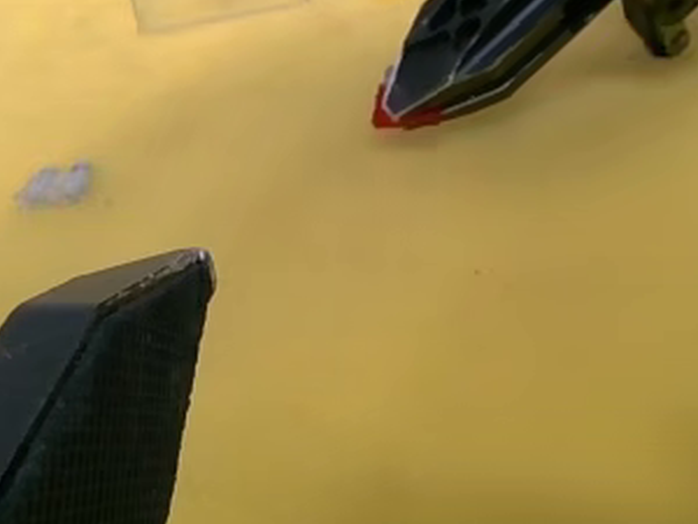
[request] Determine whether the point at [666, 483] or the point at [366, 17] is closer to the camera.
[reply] the point at [666, 483]
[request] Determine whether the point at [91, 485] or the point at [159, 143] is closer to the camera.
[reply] the point at [91, 485]
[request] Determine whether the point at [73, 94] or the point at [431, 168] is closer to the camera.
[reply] the point at [431, 168]
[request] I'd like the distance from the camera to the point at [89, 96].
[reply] 31.2cm
